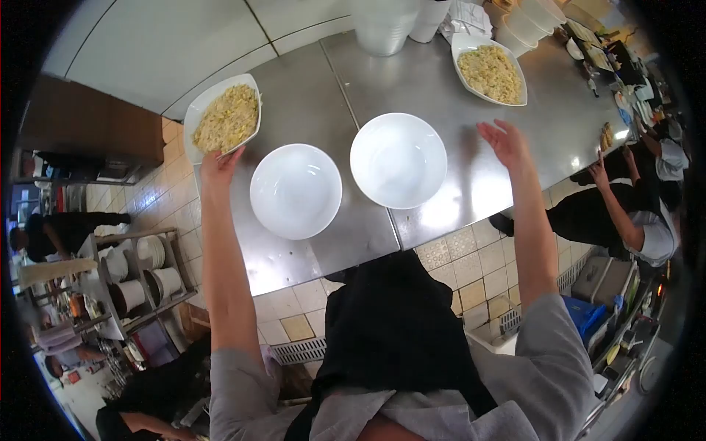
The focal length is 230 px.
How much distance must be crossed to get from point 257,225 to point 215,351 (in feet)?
1.130

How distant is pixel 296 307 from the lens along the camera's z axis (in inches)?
52.89

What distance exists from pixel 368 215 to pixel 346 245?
0.085 m

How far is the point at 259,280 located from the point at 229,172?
27.5 cm

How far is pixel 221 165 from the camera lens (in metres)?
0.425

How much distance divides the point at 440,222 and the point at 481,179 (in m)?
0.587

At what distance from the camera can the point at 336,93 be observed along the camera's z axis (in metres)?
0.489

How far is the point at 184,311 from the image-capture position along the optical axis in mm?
1385

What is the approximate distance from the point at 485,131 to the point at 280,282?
59.9 cm

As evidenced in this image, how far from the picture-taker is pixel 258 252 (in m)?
0.523

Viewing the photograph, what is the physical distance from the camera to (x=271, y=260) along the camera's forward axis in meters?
0.519

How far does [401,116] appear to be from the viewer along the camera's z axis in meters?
0.386

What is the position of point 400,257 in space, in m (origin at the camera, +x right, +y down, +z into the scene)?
(0.181, 0.139, 0.831)

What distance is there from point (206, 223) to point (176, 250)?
1463 mm

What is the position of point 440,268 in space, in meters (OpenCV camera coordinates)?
(0.549, 0.299, 1.315)

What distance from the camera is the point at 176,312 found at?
4.538 feet

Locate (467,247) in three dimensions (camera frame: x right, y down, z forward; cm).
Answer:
(72.0, 16.9, 128.5)

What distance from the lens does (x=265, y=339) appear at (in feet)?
4.483
